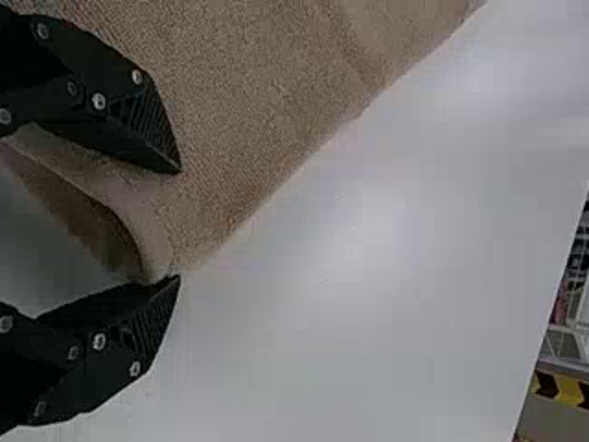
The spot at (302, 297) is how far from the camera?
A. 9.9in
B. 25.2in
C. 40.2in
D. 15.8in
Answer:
A
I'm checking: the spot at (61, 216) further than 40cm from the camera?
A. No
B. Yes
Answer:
A
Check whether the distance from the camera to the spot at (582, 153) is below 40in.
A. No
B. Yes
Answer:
B
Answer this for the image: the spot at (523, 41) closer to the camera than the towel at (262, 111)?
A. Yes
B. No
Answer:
B
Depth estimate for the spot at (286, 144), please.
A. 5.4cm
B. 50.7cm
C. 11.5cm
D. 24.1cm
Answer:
D
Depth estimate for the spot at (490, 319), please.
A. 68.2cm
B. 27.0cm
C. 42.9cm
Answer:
C
